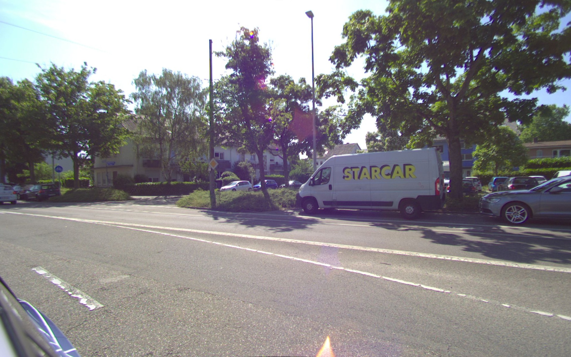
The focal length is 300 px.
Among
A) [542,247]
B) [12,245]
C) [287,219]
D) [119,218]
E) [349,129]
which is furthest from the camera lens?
[349,129]

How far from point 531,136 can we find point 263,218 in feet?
280

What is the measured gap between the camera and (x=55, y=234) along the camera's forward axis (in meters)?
8.76

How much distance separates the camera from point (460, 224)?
9524 millimetres

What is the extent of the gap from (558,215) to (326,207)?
23.5 ft

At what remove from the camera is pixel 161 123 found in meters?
28.8

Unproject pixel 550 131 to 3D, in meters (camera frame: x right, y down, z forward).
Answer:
(64.85, -10.87, 71.55)

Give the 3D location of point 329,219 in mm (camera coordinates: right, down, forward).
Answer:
(1915, 1587, 11608)

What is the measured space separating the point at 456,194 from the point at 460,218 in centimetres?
219

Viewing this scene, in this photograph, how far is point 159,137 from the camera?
1235 inches

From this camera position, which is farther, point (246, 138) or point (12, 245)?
point (246, 138)

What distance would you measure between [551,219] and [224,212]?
12499mm

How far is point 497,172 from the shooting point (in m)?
32.2

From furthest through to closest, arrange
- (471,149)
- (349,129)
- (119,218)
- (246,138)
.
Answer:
(471,149) > (246,138) > (349,129) > (119,218)

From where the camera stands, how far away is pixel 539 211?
8620 mm

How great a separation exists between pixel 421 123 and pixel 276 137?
13.8m

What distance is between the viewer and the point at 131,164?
1378 inches

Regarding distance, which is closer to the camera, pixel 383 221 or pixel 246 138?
pixel 383 221

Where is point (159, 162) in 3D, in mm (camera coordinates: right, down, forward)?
(-14790, -1738, 36067)

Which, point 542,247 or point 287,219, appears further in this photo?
point 287,219

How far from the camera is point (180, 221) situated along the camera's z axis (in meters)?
11.2

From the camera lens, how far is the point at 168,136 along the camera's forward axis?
30260mm

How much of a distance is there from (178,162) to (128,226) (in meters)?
23.2
